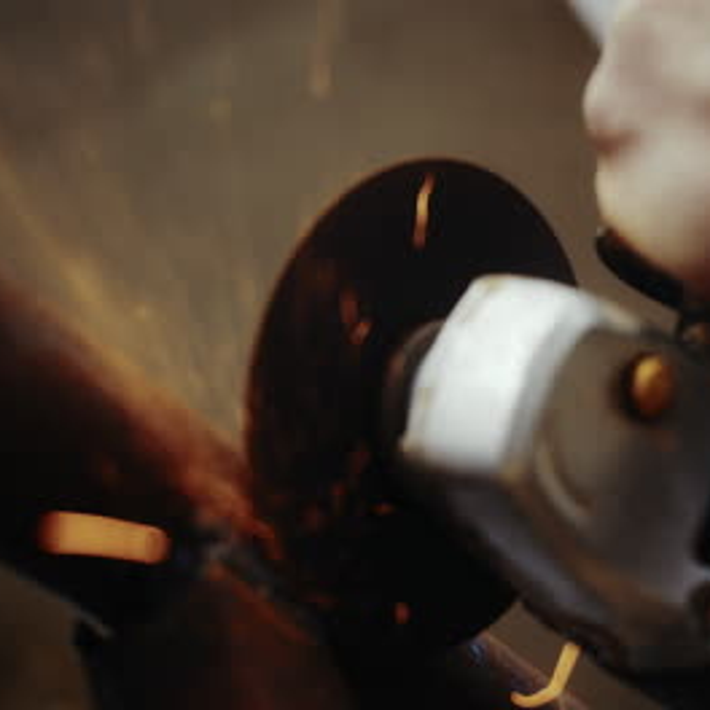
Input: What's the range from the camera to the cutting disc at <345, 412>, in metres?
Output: 0.358 m
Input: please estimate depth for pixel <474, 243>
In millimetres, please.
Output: 389 mm
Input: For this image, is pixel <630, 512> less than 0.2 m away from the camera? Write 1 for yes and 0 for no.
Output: 0
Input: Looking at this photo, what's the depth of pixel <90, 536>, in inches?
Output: 12.3 in
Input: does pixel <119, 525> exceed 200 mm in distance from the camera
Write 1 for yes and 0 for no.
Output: 1
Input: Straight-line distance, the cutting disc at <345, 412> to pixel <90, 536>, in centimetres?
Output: 7.2 cm
